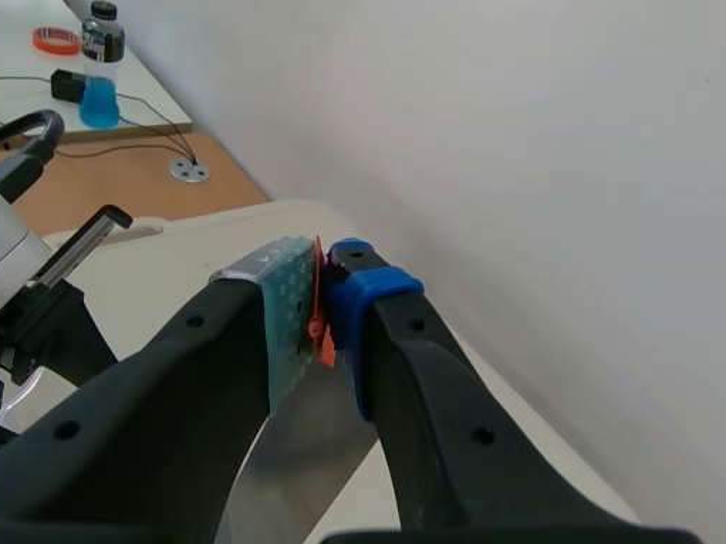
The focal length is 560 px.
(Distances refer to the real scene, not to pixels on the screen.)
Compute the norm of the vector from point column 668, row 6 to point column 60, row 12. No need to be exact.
Best guess: 134cm.
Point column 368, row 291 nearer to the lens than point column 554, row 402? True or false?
true
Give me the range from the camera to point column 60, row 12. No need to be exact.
Somewhere near 130cm.
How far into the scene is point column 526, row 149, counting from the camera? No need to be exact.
Close to 64cm.
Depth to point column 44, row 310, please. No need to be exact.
Roughly 21cm from the viewpoint.
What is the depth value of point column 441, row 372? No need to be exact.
8cm or so.
